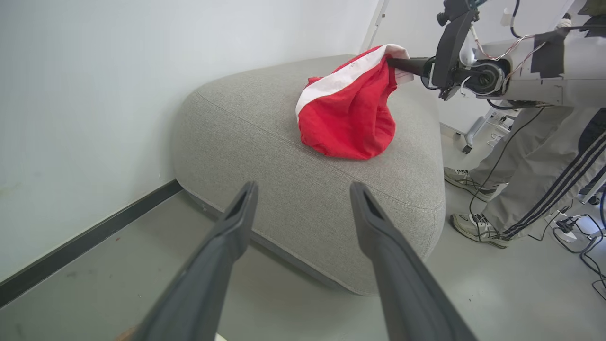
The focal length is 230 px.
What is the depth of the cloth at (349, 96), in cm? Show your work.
Real size ~ 14.2 cm
Edges: (308, 83), (388, 109)
Size in pixels = sqrt((388 - 308)**2 + (109 - 83)**2) = 84 px
Distance from the camera = focal length * real size / size in pixels = 230 * 14.2 / 84 = 38.9 cm
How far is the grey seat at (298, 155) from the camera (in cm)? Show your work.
Real size ~ 51.4 cm
Edges: (178, 112), (444, 207)
Size in pixels = sqrt((444 - 178)**2 + (207 - 112)**2) = 282 px
Distance from the camera = focal length * real size / size in pixels = 230 * 51.4 / 282 = 41.9 cm
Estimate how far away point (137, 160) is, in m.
0.462
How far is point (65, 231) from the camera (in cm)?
39.1
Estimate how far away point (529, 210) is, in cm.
70.7
